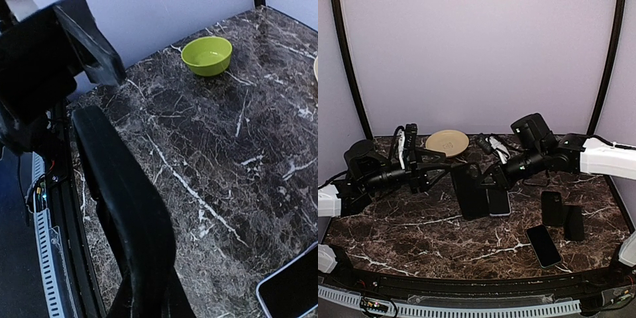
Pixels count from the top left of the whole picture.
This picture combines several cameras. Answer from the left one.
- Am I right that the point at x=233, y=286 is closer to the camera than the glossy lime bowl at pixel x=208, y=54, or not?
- yes
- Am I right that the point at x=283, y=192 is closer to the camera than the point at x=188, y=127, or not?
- yes
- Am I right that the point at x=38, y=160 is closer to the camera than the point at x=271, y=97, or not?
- no
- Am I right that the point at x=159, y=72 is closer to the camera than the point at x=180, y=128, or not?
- no
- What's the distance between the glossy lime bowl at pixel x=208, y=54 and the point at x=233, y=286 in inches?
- roughly 18.6 in
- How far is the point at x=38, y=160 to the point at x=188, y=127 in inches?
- roughly 15.5 in
